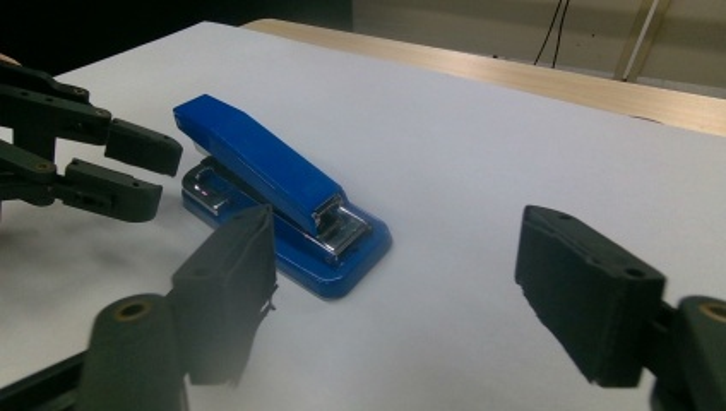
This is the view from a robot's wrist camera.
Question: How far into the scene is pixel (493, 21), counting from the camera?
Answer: 1270 millimeters

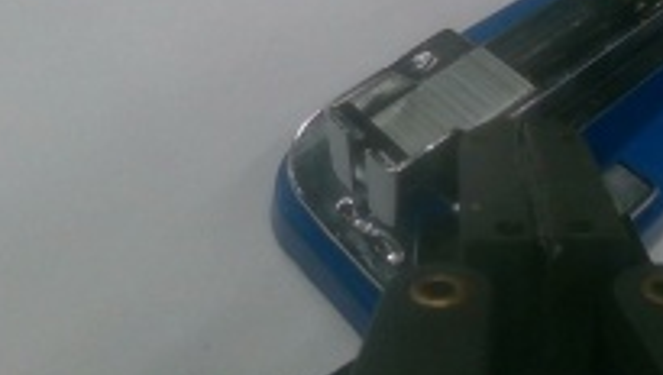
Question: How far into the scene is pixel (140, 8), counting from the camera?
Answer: 174 millimeters

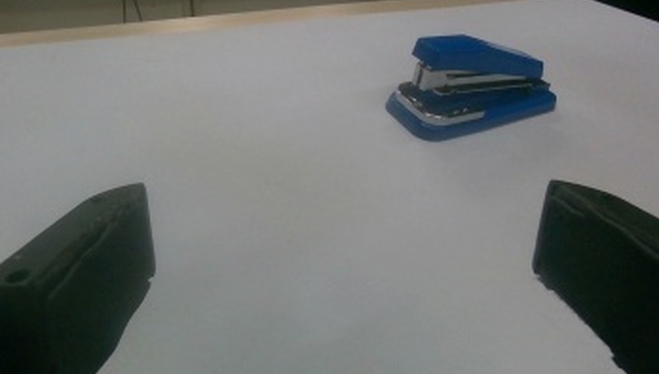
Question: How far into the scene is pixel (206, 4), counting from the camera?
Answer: 1418 millimeters

